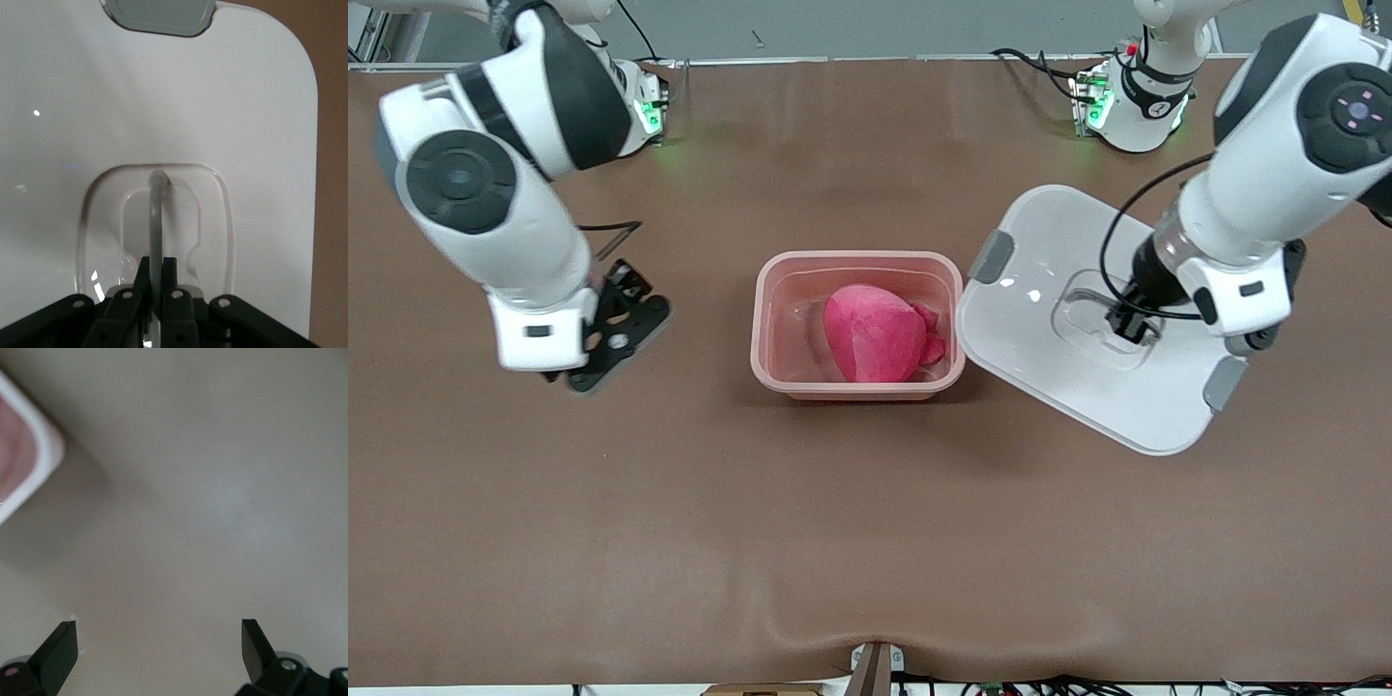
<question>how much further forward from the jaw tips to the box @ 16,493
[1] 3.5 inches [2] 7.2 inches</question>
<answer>2</answer>
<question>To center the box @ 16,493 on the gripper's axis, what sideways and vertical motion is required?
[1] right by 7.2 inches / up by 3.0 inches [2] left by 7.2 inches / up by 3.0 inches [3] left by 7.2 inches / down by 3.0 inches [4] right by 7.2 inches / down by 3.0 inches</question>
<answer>2</answer>
